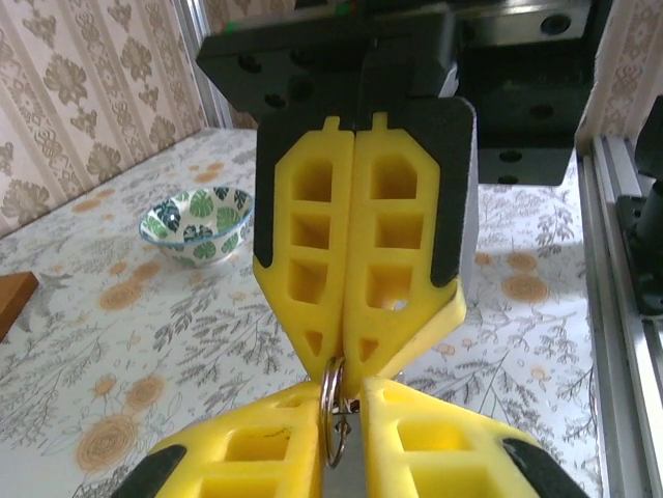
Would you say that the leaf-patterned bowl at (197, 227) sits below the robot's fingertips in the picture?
No.

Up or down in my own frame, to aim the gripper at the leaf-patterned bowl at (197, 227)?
Go down.

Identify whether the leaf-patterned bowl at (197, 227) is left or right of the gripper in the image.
For the leaf-patterned bowl, it's left.

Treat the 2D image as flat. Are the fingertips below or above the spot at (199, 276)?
In the 2D image, the fingertips are below the spot at (199, 276).

